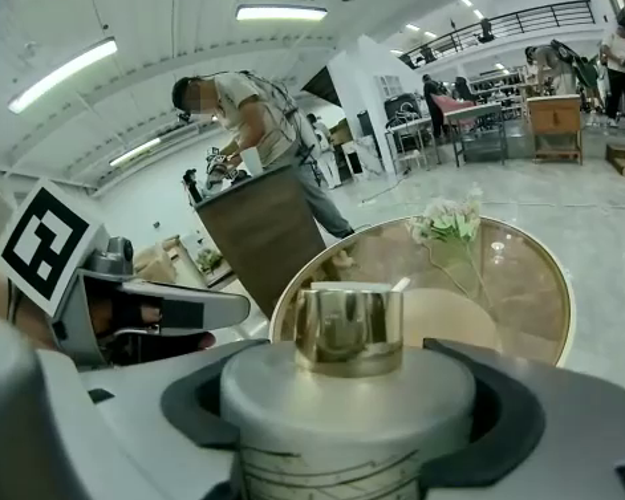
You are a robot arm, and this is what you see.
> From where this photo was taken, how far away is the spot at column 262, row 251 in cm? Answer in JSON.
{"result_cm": 91.6}
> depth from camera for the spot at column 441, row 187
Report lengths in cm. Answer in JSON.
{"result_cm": 181.2}
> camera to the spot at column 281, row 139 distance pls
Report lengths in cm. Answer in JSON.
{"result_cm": 112.2}
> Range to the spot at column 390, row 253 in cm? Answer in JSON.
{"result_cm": 63.7}
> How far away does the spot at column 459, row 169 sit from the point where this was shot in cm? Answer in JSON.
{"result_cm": 208.4}
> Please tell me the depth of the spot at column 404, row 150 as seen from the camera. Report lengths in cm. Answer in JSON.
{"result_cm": 310.0}
